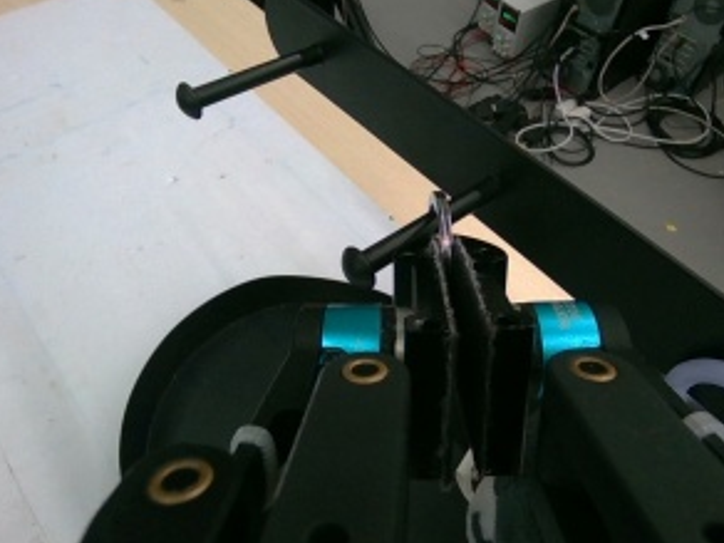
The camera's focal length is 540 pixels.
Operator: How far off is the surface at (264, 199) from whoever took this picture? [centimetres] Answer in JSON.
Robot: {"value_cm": 36.1}
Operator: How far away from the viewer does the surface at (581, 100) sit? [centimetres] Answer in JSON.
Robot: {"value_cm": 145.3}
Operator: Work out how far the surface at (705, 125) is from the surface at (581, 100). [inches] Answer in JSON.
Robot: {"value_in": 13.1}
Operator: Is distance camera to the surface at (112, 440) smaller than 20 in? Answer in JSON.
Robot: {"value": true}
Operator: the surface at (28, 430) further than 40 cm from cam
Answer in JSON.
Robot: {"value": false}
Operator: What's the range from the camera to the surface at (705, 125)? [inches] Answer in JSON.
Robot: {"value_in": 54.9}
